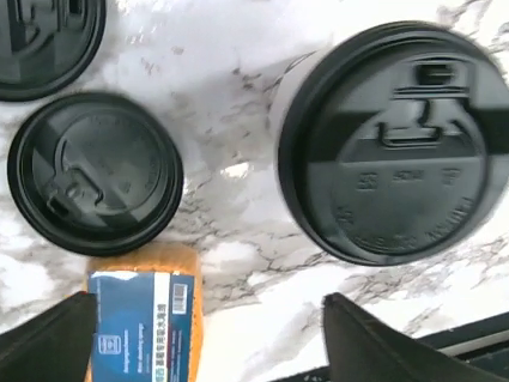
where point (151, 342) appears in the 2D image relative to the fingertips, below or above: below
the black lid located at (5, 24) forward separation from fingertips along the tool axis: 5.4 inches
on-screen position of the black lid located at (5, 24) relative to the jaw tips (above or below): above
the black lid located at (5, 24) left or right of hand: left
